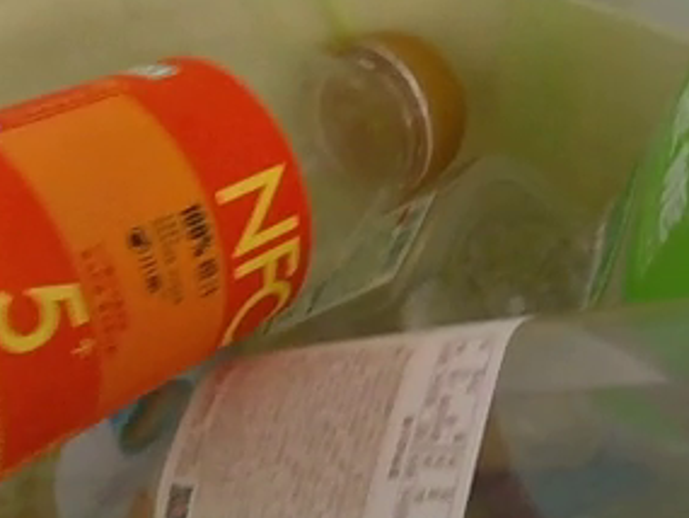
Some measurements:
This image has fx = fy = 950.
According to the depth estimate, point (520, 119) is 10.7 in from the camera.
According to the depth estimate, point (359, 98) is 10.0 in from the camera.
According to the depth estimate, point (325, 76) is 10.0 in from the camera.
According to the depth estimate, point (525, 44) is 9.9 in from the camera.
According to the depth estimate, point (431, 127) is 9.9 in from the camera.
